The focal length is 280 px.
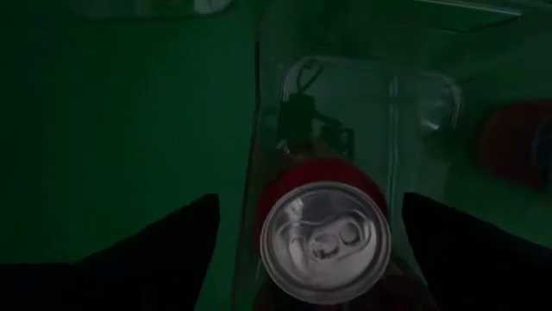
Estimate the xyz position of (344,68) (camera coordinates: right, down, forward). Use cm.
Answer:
(5.6, -7.4, 23.4)

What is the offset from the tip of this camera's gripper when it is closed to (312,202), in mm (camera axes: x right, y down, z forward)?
(4, 0, 10)

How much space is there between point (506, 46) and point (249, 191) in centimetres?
24.4

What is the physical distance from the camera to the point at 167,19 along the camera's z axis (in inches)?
9.29

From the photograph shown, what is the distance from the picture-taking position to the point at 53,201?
0.265 m

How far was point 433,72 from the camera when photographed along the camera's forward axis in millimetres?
231

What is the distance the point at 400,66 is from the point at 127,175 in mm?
259

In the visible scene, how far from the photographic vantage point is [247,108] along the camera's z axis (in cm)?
24.4

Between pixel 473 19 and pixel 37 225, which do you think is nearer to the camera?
pixel 473 19

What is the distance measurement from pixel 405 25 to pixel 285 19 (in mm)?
98

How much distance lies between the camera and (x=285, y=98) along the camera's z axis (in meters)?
0.240

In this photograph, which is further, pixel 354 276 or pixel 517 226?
pixel 517 226

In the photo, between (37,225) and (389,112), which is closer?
(389,112)

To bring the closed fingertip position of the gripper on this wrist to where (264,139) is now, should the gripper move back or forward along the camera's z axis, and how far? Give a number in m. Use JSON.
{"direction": "forward", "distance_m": 0.137}

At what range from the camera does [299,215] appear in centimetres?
12.0

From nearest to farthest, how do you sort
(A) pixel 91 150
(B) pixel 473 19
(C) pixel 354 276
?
(C) pixel 354 276, (B) pixel 473 19, (A) pixel 91 150

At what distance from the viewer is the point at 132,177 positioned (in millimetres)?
258

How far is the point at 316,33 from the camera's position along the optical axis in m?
0.231

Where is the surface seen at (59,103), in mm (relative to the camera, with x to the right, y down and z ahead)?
(-196, -49, 251)

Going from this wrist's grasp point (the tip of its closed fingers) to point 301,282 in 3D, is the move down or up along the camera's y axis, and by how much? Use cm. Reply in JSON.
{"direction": "down", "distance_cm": 3.6}

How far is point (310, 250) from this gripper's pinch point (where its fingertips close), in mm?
25

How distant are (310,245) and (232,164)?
14.5 cm

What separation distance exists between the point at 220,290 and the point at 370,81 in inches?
9.27

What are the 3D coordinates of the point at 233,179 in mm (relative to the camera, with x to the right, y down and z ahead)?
(-40, 19, 253)

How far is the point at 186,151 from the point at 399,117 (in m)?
0.187

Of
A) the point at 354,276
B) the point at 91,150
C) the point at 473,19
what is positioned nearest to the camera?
the point at 354,276

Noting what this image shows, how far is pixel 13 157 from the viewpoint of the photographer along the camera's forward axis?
0.260m
